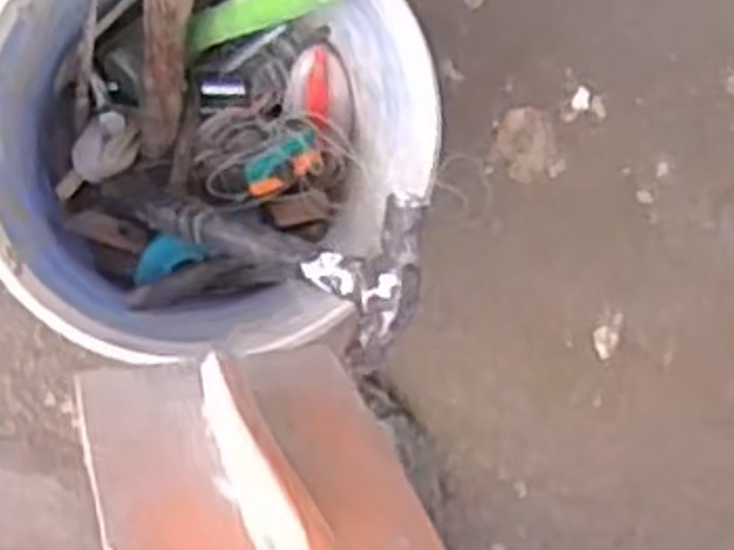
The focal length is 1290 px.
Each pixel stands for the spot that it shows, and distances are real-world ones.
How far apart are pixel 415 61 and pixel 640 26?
1.290ft

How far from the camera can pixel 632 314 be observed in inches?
46.01

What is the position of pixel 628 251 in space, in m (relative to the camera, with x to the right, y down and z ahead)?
(0.218, -0.021, 1.163)

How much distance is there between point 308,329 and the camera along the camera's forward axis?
2.758ft

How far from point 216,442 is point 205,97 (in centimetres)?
46.7

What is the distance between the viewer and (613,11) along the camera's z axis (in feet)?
3.752

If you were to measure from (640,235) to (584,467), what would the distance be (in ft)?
0.678

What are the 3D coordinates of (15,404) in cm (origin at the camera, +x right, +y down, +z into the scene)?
(-30.8, 11.6, 110.8)

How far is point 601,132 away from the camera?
3.785 feet

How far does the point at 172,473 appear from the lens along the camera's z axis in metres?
0.655

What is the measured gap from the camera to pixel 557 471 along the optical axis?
1.173 metres

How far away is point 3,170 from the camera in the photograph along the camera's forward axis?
882 millimetres

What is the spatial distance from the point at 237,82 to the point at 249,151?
14.4 centimetres

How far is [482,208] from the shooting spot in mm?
1139

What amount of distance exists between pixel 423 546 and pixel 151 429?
156mm

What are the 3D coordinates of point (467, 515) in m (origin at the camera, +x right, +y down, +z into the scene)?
(0.082, 0.207, 1.157)

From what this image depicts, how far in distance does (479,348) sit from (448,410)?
60 mm

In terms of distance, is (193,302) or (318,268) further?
(193,302)

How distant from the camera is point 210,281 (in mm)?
955
